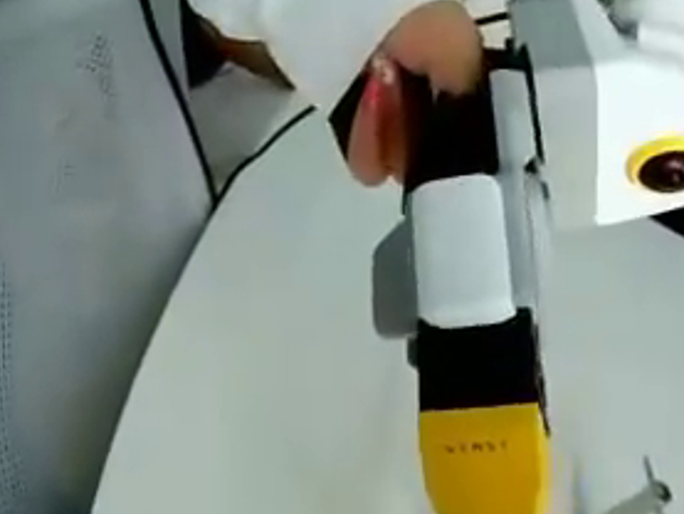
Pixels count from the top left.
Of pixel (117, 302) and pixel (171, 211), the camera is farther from pixel (171, 211).
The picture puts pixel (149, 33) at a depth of 26.8 centimetres.
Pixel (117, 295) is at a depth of 27.1 centimetres.
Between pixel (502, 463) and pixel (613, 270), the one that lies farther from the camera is pixel (613, 270).
